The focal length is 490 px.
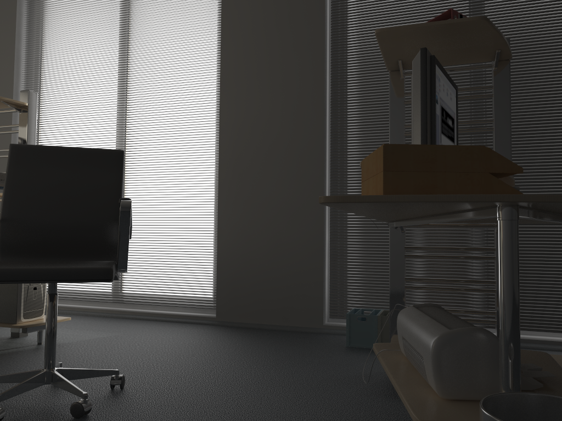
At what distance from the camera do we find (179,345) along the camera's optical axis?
2868 millimetres

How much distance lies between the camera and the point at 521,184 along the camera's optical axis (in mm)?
3011

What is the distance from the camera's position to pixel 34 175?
6.99ft

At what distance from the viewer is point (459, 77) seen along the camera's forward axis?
3159mm

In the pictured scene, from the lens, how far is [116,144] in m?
4.01

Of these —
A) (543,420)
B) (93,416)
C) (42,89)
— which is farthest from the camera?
(42,89)

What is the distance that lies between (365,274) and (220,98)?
1.66 m

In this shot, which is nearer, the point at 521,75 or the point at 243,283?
the point at 521,75

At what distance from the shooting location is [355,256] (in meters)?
3.31

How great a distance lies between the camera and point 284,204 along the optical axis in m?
3.42

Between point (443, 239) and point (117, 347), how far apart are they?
210cm

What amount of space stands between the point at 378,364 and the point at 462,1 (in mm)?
2362

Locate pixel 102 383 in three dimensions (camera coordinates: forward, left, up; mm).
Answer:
(2112, 773, -751)

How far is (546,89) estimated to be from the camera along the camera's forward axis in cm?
299

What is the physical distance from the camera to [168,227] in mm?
3779

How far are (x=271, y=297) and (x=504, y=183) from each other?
8.23 ft

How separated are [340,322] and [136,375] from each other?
1579mm

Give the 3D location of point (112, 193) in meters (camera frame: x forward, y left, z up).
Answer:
(2.19, 0.76, 0.08)

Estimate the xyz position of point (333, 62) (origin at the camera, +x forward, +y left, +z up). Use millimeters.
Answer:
(3433, -370, 1043)

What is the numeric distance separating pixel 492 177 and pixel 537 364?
2.29 feet

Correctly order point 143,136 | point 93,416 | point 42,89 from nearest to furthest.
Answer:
point 93,416, point 143,136, point 42,89

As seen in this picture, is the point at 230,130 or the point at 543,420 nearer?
the point at 543,420

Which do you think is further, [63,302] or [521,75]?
[63,302]
